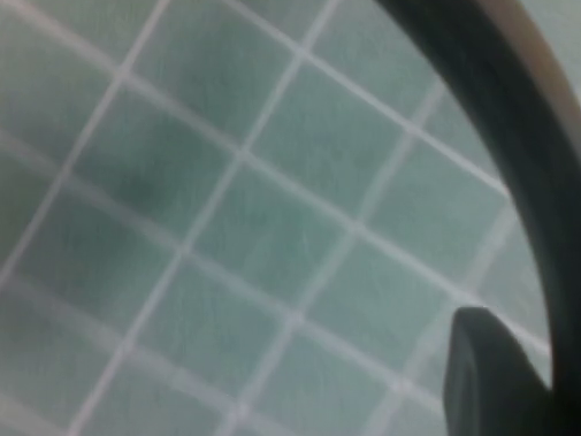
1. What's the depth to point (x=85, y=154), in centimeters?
About 24.4 centimeters.
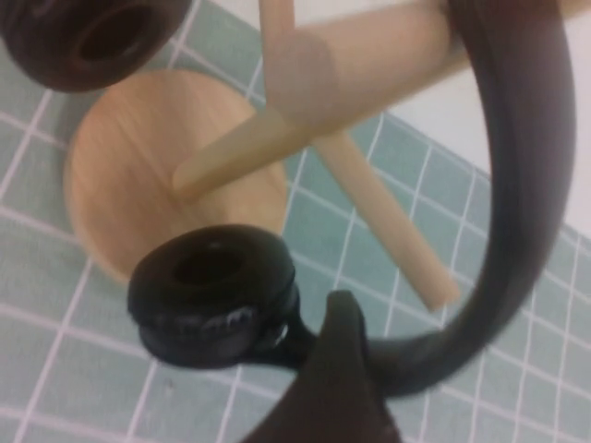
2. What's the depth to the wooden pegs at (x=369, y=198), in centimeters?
About 18.4 centimeters.
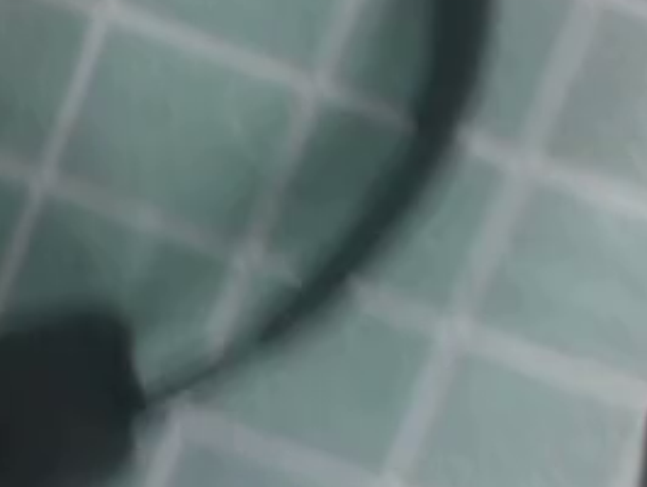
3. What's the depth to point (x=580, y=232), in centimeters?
About 33.3 centimeters.
